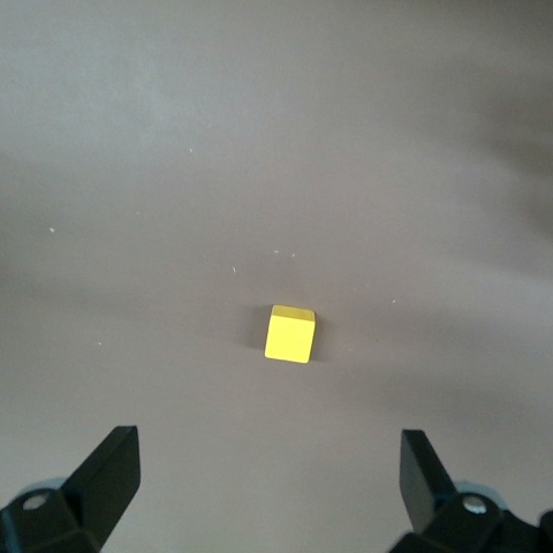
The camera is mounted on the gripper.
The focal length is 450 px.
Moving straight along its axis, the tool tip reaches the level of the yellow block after 320 millimetres.
